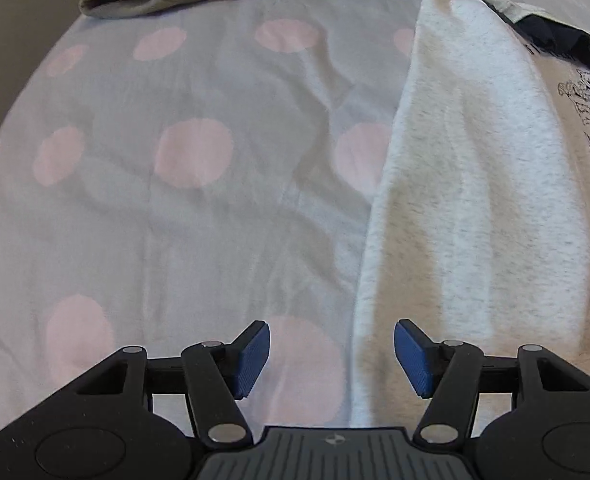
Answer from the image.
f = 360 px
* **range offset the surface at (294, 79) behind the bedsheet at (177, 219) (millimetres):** 57
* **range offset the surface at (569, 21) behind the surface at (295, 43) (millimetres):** 70
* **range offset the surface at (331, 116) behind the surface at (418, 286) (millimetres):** 66
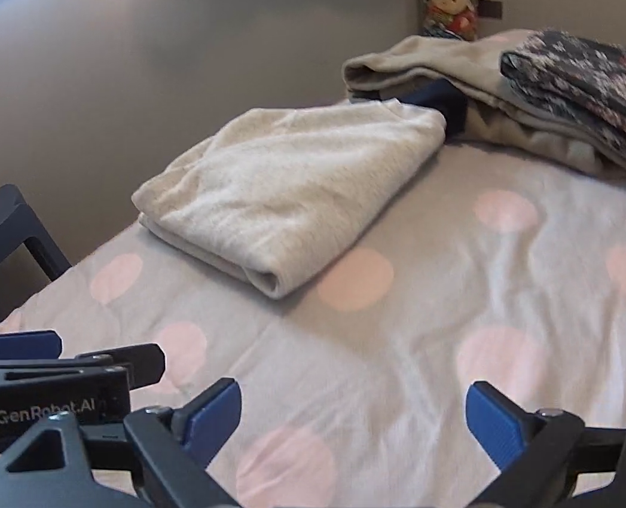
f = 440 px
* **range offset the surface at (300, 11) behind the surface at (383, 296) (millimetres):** 1013
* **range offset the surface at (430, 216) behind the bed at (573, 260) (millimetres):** 77
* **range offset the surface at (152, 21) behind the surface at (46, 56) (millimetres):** 156
